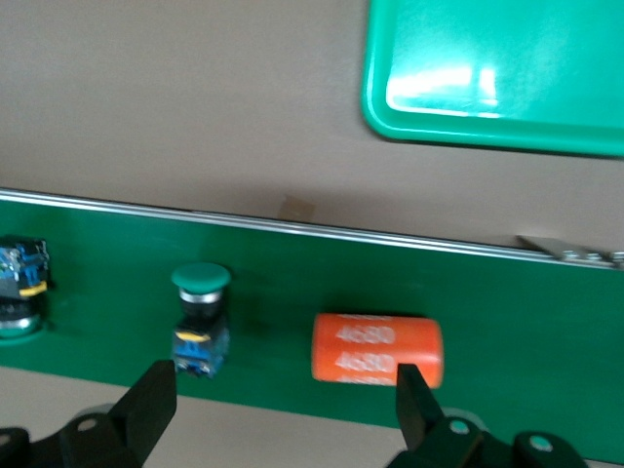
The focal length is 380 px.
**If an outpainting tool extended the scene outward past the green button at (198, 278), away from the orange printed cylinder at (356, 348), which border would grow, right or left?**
left

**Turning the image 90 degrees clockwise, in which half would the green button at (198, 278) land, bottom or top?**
top

